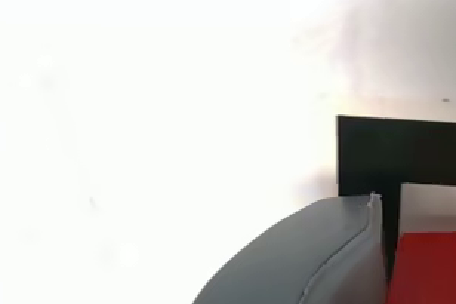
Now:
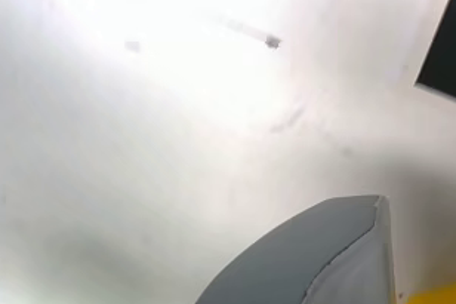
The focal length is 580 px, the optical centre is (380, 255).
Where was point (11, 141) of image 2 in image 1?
out of view
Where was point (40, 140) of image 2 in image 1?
out of view
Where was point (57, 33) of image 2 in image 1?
out of view
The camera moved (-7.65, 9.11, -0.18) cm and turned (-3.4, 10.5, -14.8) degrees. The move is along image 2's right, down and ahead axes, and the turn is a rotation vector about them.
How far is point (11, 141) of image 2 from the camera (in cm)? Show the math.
In image 1: out of view, so can't triangulate
Estimated depth ≈ 23.8 cm
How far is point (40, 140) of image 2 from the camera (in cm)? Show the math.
In image 1: out of view, so can't triangulate
Estimated depth ≈ 23.6 cm
